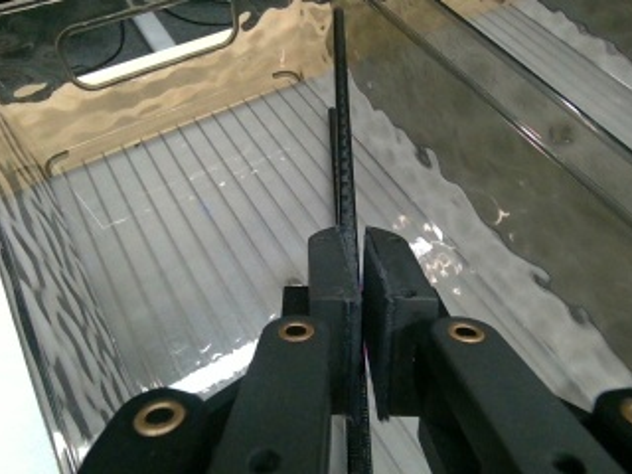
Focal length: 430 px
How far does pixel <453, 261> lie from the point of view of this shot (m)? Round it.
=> 0.20m
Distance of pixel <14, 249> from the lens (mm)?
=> 113mm
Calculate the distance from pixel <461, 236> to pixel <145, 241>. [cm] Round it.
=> 14cm
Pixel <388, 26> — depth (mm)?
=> 177mm
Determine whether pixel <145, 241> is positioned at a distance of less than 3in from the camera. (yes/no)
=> no
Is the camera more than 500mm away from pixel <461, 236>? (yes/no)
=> no
